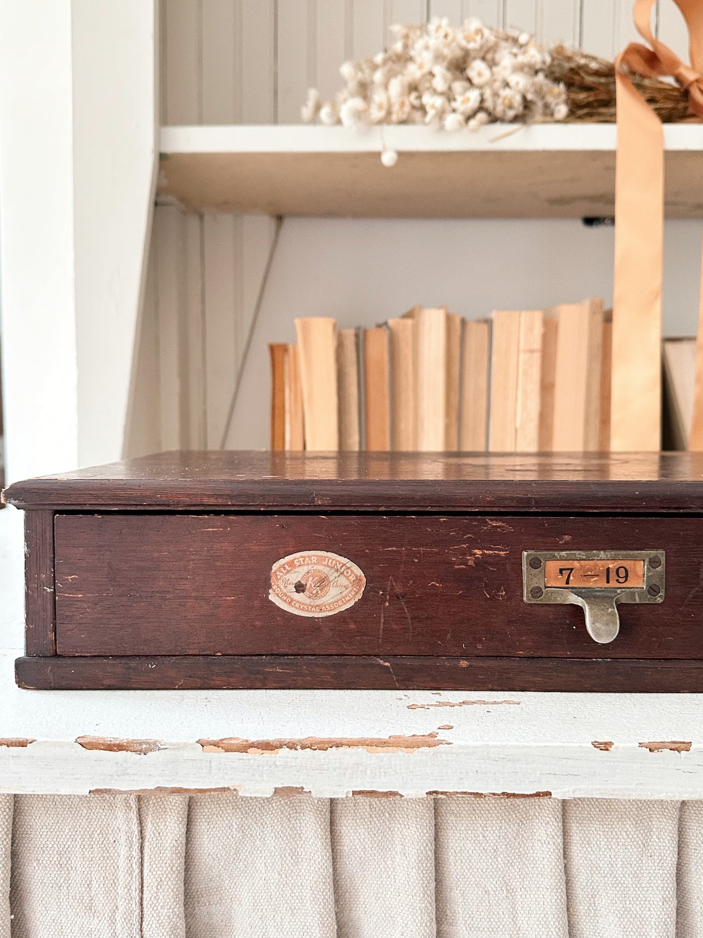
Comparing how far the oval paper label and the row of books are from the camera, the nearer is the oval paper label.
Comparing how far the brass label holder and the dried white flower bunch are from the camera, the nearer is the brass label holder.
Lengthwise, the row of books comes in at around 29.7 centimeters.
